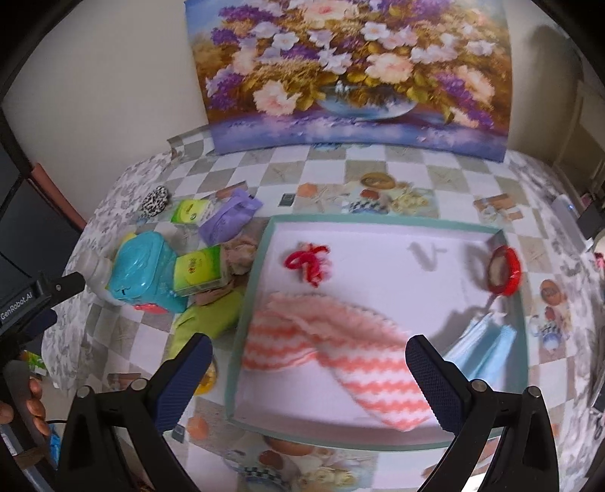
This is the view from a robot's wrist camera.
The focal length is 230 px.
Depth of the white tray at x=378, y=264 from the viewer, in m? around 0.250 m
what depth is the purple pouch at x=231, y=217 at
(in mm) around 299 mm
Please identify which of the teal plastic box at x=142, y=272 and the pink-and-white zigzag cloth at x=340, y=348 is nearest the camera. the pink-and-white zigzag cloth
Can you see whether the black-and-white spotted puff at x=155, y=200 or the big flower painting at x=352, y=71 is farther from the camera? the black-and-white spotted puff
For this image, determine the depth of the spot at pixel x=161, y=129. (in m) around 0.491 m
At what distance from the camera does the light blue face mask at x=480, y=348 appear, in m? around 0.165 m
